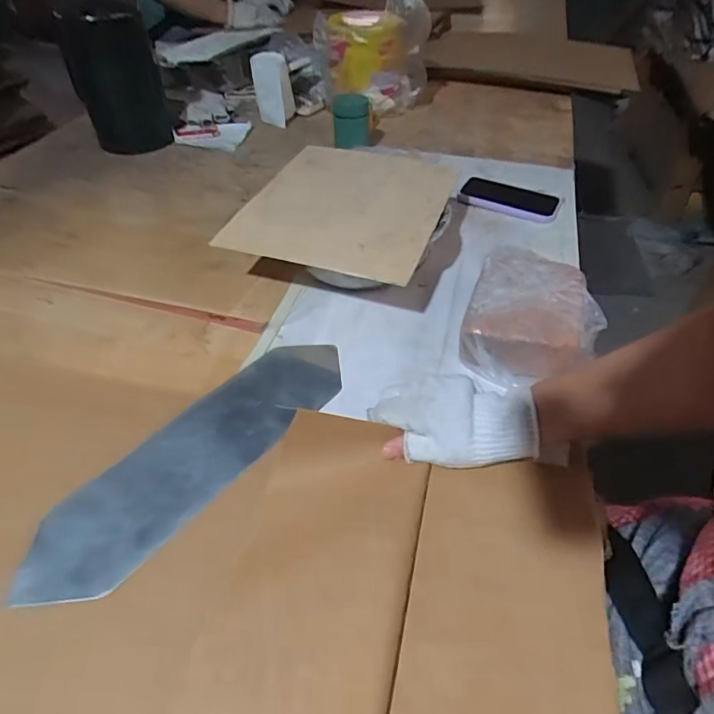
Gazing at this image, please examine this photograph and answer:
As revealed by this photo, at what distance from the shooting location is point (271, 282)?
0.651 meters

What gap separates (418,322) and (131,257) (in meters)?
0.432

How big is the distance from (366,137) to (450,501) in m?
0.759

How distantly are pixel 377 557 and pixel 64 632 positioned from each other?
0.224 metres

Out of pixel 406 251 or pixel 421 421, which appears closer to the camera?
pixel 421 421

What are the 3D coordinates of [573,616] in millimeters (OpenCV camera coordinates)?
(154, 185, 345)

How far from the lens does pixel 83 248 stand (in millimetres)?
720

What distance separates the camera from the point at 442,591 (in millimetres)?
357

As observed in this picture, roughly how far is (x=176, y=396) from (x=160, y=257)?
0.296 m

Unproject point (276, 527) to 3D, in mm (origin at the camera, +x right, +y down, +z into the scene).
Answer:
(-63, 133, 378)

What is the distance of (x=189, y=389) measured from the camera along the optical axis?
0.507 meters

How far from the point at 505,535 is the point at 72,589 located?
13.19 inches

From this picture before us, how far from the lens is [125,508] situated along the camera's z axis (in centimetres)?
40.5

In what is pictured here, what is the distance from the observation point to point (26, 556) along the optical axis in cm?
38.4

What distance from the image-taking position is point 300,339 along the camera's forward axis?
0.556 metres

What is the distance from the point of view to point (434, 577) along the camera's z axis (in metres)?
0.364

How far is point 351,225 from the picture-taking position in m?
0.573

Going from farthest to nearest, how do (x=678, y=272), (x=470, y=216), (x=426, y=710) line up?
(x=678, y=272)
(x=470, y=216)
(x=426, y=710)

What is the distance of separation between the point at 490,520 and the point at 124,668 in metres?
0.283

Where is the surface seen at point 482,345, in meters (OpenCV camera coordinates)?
(0.128, -0.011, 0.490)

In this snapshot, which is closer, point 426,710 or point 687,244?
point 426,710

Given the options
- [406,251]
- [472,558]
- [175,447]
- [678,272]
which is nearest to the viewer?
[472,558]

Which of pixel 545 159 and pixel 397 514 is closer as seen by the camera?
pixel 397 514
